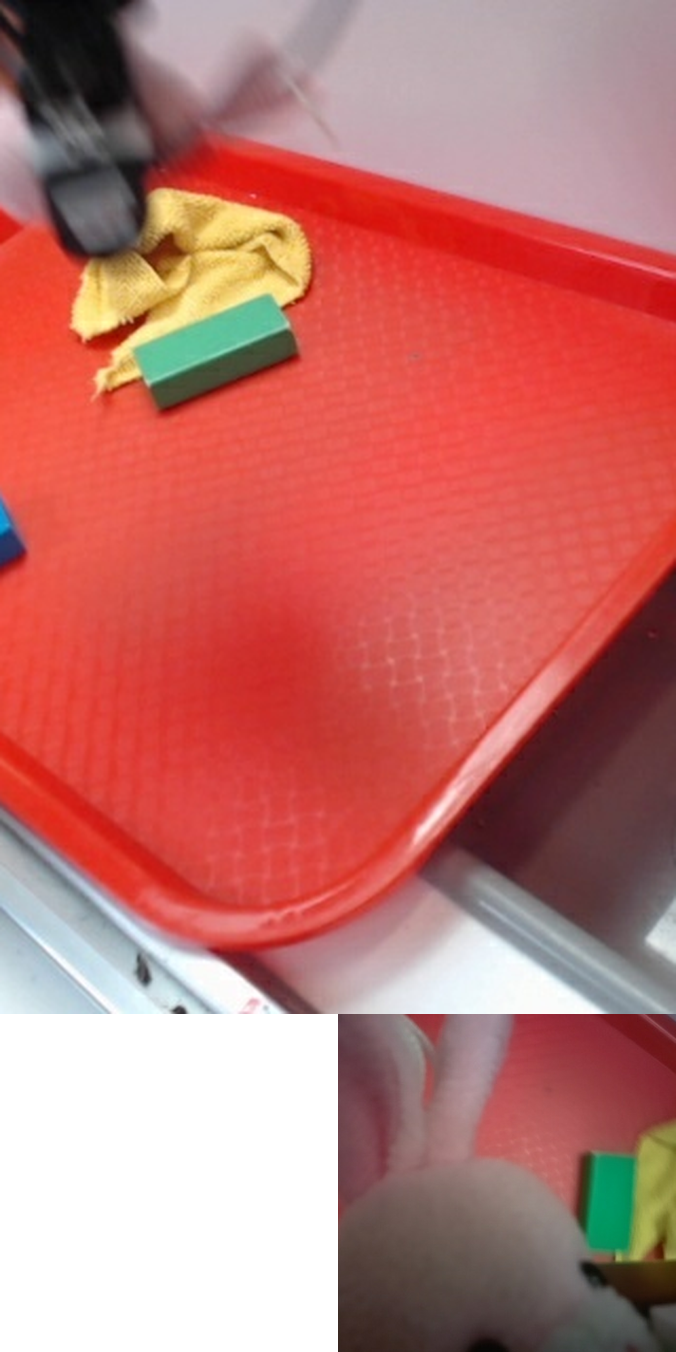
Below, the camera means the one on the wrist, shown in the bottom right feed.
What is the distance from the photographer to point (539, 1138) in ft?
0.680

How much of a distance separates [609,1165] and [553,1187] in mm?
37

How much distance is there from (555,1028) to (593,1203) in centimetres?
11.3

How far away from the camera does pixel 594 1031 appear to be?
207 mm

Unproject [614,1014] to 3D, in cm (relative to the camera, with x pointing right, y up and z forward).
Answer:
(7.0, 10.9, 20.7)

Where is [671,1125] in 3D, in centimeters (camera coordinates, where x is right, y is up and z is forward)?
(11.0, 3.8, 21.8)

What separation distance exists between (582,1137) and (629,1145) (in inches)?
1.28

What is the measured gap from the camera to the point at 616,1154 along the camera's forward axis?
0.207m

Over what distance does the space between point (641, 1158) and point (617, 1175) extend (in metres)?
0.022

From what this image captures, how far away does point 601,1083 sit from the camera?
211 millimetres

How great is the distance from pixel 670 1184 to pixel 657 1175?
0.011m

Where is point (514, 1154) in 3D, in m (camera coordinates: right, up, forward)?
(0.005, 0.018, 0.205)

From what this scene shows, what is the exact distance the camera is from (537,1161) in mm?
208

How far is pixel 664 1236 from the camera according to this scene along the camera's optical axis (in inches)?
8.52

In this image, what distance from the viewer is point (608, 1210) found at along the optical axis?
0.207 meters

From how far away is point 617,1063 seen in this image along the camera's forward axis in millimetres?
211

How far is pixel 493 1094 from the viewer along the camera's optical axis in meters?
0.201

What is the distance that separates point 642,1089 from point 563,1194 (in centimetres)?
8.7
